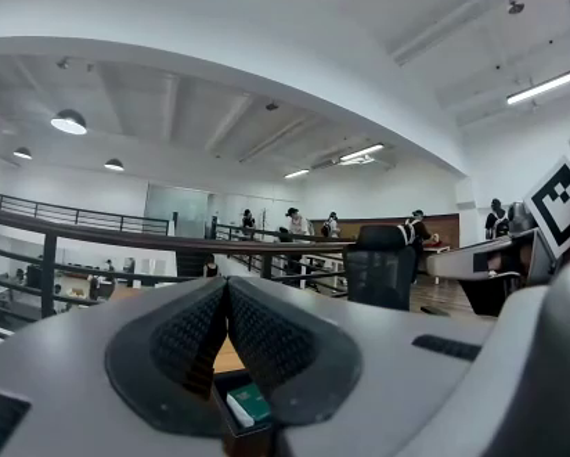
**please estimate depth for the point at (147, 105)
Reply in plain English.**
Its depth is about 336cm.

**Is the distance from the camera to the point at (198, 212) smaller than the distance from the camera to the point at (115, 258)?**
no

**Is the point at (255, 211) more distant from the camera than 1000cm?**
no

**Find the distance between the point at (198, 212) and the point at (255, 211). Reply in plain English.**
188cm

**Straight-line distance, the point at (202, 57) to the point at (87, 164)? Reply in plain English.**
The distance is about 573cm.

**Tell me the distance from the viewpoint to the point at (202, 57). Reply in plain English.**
Approximately 96cm.

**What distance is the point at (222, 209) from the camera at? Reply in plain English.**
Depth: 628cm.

